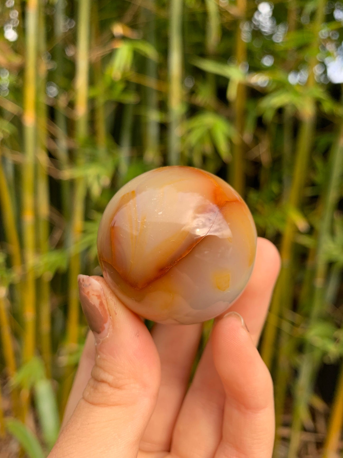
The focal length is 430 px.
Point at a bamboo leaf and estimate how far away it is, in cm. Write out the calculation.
Pixel: (47, 411)
Edge pixels: (42, 378), (51, 447)
Apparent span = √((51 − 42)² + (447 − 378)²) = 70 px
Actual span ≈ 14.3 cm
Distance = focal length × actual span / apparent span = 430 × 14.3 / 70 = 87.8 cm
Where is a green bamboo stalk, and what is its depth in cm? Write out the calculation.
Pixel: (288, 240)
Edge pixels: (266, 365), (310, 114)
Apparent span = √((310 − 266)² + (365 − 114)²) = 255 px
Actual span ≈ 49.9 cm
Distance = focal length × actual span / apparent span = 430 × 49.9 / 255 = 84.1 cm
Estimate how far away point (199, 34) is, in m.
0.934
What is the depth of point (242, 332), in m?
0.536
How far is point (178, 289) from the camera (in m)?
0.487
